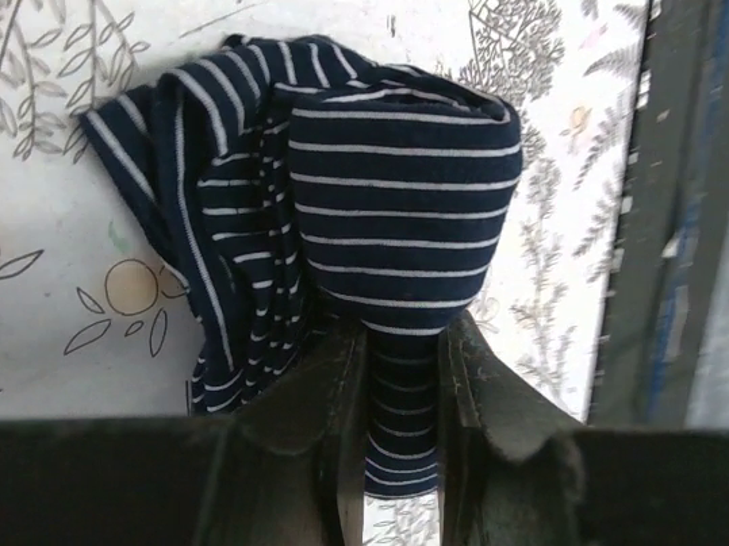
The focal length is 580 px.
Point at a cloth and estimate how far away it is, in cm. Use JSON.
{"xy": [314, 168], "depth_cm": 11.1}
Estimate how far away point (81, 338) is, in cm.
12.1
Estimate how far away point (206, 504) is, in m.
0.033
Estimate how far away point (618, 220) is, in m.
0.256
